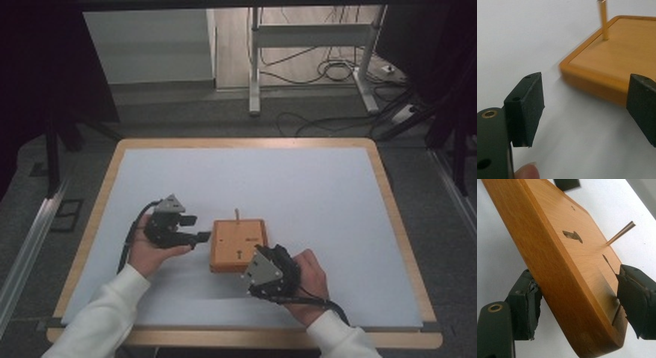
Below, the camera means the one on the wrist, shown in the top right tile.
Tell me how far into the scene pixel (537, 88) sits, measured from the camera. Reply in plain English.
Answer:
The estimated depth of pixel (537, 88) from the camera is 9.5 cm.
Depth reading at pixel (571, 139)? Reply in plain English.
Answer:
The depth of pixel (571, 139) is 13.9 cm.
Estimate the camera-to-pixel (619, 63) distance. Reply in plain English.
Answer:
Measured from the camera, pixel (619, 63) is 14.7 cm away.
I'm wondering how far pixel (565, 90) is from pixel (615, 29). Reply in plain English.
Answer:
Measured point to point, pixel (615, 29) and pixel (565, 90) are 10.1 cm apart.
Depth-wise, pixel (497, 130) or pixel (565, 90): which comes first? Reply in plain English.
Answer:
From the camera's viewpoint, the closer of pixel (497, 130) and pixel (565, 90) is pixel (497, 130).
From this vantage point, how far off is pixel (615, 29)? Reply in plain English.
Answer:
Pixel (615, 29) lies at roughly 19.5 cm from the camera.
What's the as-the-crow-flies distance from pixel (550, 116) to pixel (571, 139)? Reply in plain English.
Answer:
Pixel (571, 139) lies at a distance from pixel (550, 116) of about 2.8 cm.
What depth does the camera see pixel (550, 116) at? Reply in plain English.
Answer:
The camera is separated from pixel (550, 116) by 14.8 cm.
